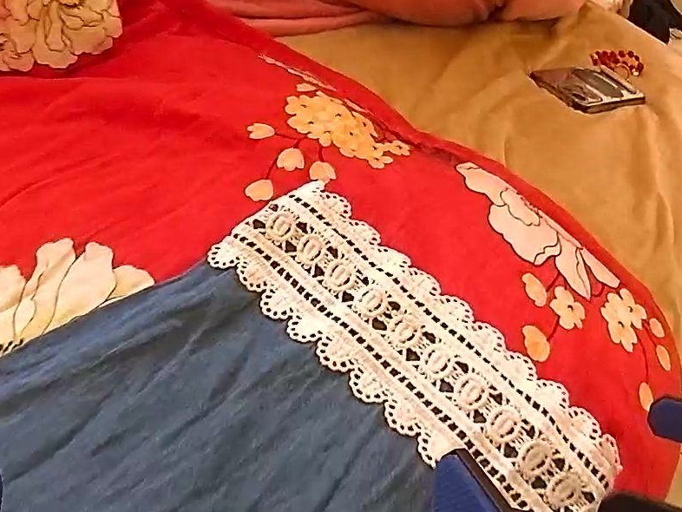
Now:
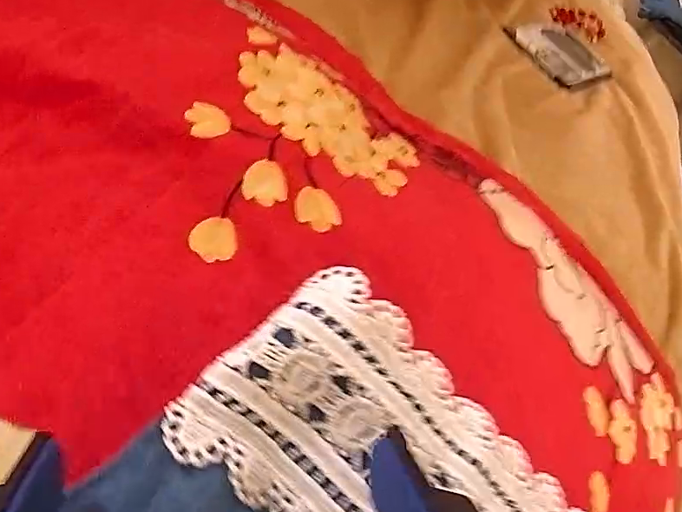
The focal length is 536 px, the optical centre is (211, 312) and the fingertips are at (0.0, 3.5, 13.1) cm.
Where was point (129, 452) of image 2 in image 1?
[190, 270]
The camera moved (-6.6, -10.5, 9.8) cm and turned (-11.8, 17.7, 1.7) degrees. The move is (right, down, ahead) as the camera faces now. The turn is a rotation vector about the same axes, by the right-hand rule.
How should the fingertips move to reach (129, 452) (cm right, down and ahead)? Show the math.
Same point in image 1: (190, 270)
Lens distortion: small
With the camera's turn undone = (190, 270) rotated by (11.8, -17.7, -1.7) degrees = (8, 151)
Parallax in y = 151 − 452 = -301 px
Pixels from centre = 151 − 312 = -161 px
Depth = (focal length × move down − pixels from centre × move ahead) ÷ parallax = (536 × (-10.5) − (-161) × 9.8) ÷ (-301) = (-5628 − (-1577.8)) ÷ (-301) = -4050.2 ÷ (-301) = 13.5 cm
Right of the camera = (x − centre x) × depth ÷ focal length = (129 − 211) × 13.5 ÷ 536 = -2.1 cm
Down from the camera = (y − centre y) × depth ÷ focal length = (452 − 312) × 13.5 ÷ 536 = 3.5 cm
Offset = (right, down, depth) − fingertips = (-2.1, 3.5, 13.5) − (0.0, 3.5, 13.1) = (-2.1, 0.0, 0.4) cm
Is that point where the fingertips would close? maybe
